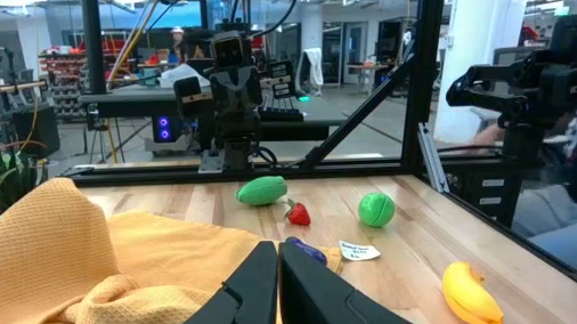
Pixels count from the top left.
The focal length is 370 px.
Would turning the camera right swing it toward or away from the yellow plastic banana?
Options: toward | away from
-> toward
If the gripper sweeps from the far left of the camera view to the far right, does it pass the yellow plastic banana after or before passing its current position?
Options: before | after
-> after
Is the orange cloth at 58,273 closer to the image's left edge than to its right edge?
Options: yes | no
-> yes
